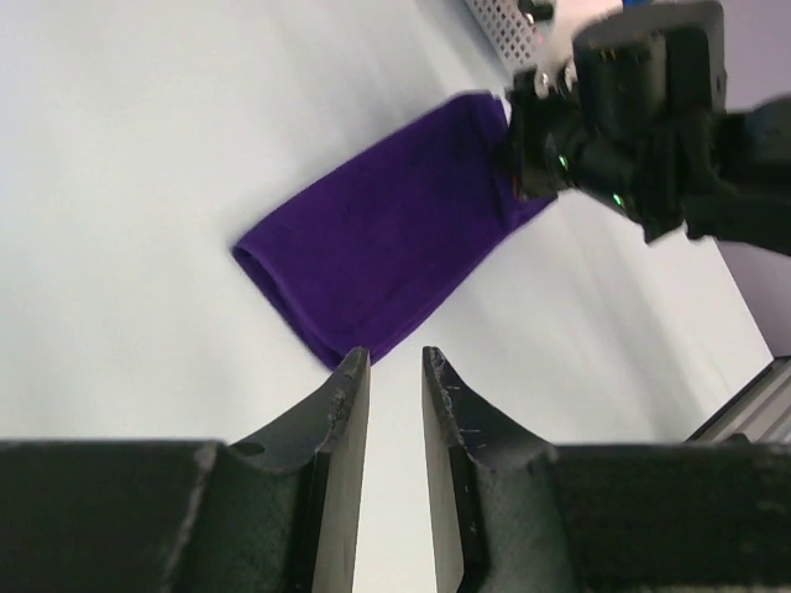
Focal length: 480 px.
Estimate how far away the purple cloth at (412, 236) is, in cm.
45.3
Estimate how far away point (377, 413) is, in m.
0.41
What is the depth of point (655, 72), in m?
0.26
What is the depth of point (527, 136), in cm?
36.2
